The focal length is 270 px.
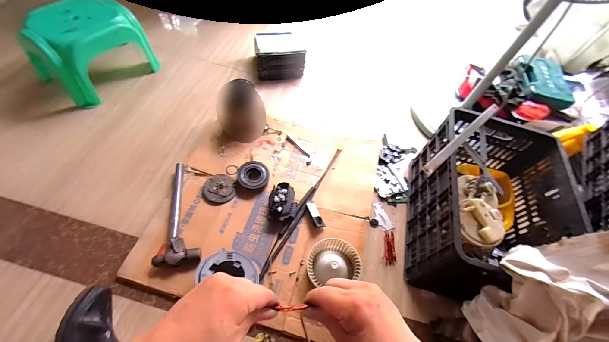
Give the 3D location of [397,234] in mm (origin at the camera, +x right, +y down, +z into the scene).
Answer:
(304, 211, 901)

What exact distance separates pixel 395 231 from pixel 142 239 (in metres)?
0.774

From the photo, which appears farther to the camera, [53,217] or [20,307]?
[53,217]

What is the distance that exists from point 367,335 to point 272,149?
810mm

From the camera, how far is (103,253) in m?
0.765

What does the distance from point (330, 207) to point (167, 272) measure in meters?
0.501

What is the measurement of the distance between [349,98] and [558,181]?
0.809 m

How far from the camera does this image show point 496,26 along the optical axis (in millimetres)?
1248

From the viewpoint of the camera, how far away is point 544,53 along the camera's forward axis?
1.591 m

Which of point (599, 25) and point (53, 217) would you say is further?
point (599, 25)

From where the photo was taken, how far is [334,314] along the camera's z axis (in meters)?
0.283

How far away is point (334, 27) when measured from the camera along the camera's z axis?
140.0 centimetres

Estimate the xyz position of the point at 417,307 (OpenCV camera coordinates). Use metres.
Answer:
(0.326, 0.396, 0.793)

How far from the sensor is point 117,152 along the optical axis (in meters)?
0.969

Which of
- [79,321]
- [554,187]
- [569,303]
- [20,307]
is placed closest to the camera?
[569,303]

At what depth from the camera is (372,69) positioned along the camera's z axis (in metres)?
1.388

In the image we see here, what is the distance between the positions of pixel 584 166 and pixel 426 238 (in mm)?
625

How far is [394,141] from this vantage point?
3.741 ft

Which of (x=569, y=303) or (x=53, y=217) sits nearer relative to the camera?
(x=569, y=303)

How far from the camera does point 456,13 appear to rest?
4.238ft

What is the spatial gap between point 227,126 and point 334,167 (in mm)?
421

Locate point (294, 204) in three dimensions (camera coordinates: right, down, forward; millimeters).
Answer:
(-32, 105, 858)

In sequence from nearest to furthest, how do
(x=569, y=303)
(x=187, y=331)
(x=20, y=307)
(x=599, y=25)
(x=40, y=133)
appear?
(x=187, y=331) → (x=569, y=303) → (x=20, y=307) → (x=40, y=133) → (x=599, y=25)
